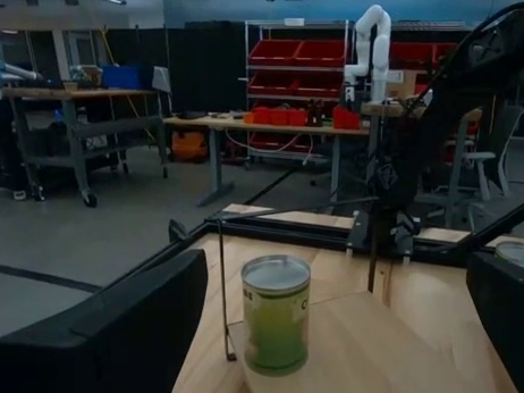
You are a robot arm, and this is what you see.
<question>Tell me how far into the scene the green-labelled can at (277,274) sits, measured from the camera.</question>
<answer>Around 35.0 centimeters.</answer>
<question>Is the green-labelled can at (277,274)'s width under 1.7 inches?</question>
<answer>no</answer>
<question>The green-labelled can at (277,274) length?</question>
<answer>It measures roughly 11.5 centimeters.</answer>
